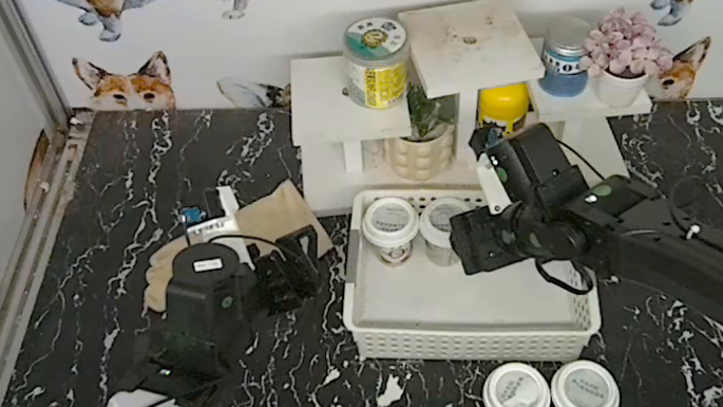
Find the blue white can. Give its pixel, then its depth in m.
(566, 41), 0.977 m
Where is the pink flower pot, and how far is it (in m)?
(624, 52), 0.938 m
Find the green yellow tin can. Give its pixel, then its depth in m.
(376, 48), 0.966 m
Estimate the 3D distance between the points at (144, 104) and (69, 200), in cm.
20.1
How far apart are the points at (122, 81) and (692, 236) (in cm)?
93.5
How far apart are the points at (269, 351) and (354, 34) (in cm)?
40.8
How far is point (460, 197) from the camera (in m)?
1.04
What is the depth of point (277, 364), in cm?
96.6
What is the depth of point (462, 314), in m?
1.00
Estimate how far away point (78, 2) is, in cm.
112.0
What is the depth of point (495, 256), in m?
0.83
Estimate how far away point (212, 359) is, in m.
0.67
